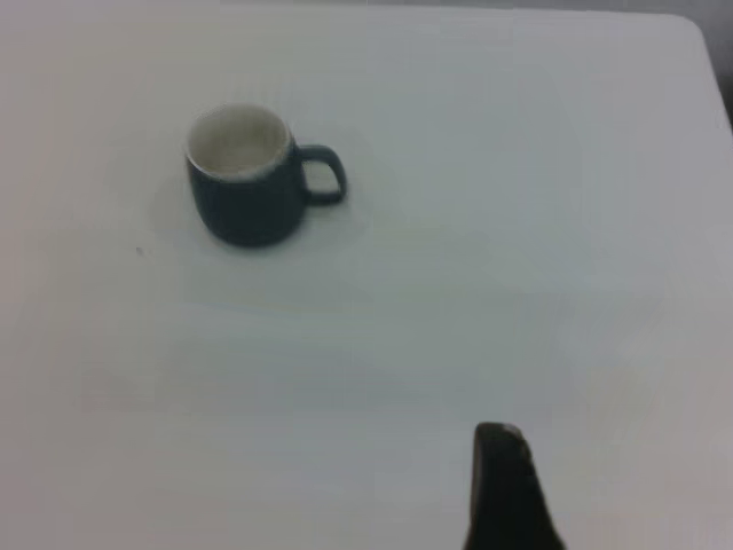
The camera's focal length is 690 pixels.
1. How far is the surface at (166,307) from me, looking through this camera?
54.3 cm
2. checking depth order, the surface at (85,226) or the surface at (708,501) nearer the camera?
The surface at (708,501)
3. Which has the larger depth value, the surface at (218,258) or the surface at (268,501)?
The surface at (218,258)
